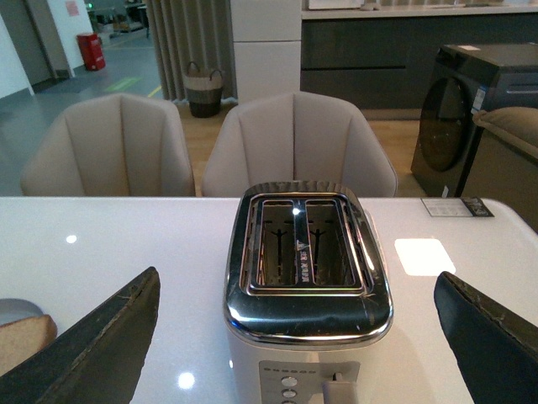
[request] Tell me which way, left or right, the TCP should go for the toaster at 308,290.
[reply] Hmm, right.
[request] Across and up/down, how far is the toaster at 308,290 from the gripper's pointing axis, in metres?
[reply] You'd move 0.026 m right and 0.143 m down.
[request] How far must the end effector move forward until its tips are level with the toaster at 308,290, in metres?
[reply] About 0.142 m, forward only.
